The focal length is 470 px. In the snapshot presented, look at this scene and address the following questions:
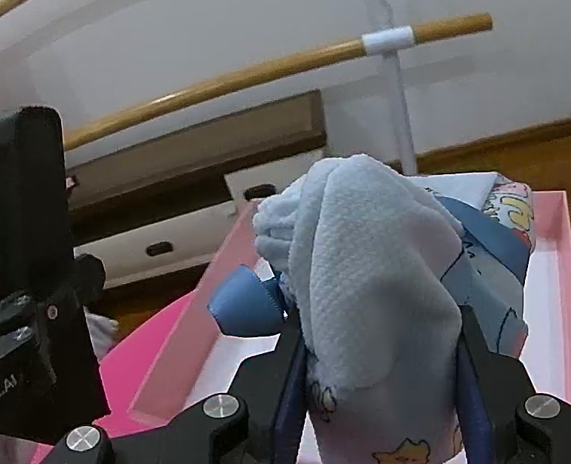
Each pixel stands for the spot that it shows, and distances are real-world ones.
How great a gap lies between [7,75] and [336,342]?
6.280 ft

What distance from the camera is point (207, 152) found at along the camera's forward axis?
143.8 centimetres

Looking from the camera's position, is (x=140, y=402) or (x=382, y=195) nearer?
(x=382, y=195)

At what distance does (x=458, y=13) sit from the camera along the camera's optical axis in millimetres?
1365

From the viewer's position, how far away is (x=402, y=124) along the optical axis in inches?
52.19

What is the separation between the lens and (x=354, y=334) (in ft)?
0.30

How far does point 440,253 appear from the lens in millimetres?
107

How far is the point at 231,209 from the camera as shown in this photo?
4.830ft

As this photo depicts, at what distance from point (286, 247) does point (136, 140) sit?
5.602 feet

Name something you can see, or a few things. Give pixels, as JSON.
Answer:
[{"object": "pink box", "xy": [569, 290]}]

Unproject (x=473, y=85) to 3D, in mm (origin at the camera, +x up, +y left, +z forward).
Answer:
(534, -669, 1534)

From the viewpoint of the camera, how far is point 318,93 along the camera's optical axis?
152.7cm

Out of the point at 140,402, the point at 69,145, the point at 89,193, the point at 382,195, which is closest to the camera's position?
the point at 382,195

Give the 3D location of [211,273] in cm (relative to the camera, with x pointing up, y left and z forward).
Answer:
(-3.6, 6.5, 40.3)

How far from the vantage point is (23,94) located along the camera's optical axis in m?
1.57

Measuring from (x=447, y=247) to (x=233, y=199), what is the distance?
4.463 ft

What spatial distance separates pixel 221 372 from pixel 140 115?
3.503ft

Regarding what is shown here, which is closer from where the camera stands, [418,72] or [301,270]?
[301,270]
